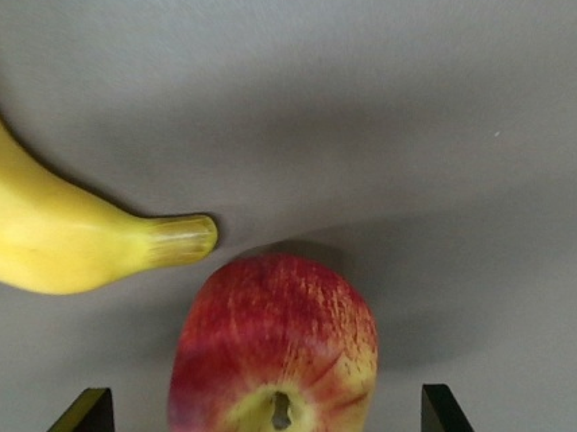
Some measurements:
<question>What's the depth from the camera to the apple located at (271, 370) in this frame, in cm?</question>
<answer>about 14.9 centimeters</answer>
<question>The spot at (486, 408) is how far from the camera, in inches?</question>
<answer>about 9.1 inches</answer>
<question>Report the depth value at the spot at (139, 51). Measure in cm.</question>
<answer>about 17.6 centimeters</answer>
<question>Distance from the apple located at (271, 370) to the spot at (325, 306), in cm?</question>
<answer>about 2.6 centimeters</answer>
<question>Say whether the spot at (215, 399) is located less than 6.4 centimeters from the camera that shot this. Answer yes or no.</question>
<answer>no</answer>
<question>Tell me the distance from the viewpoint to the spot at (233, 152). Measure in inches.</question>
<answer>about 7.4 inches</answer>
